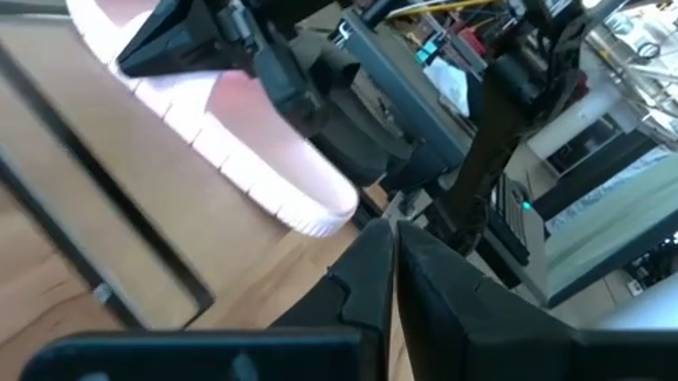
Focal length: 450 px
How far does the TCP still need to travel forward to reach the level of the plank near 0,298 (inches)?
about 6.0 in
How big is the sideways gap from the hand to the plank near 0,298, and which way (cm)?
left 25.1 cm
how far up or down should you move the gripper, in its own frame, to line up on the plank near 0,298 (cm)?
down 13.5 cm
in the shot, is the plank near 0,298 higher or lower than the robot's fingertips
lower
